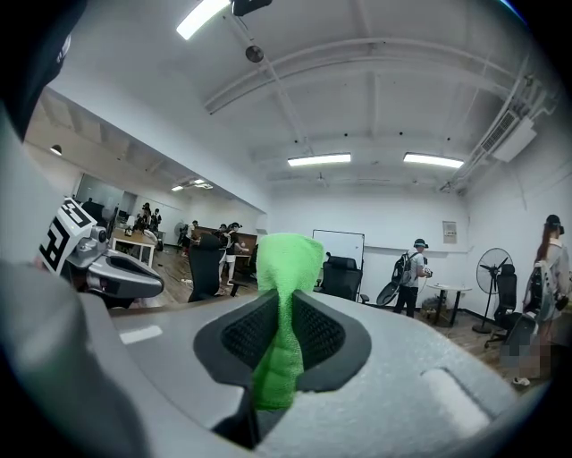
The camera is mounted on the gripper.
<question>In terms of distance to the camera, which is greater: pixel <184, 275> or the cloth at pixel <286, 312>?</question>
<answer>Pixel <184, 275>.</answer>
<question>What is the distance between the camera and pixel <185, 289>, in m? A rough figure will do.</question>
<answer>Approximately 2.1 meters.</answer>
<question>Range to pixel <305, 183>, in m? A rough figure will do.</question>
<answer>Approximately 3.9 meters.</answer>
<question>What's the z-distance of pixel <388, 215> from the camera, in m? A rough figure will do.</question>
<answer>Approximately 2.8 meters.</answer>
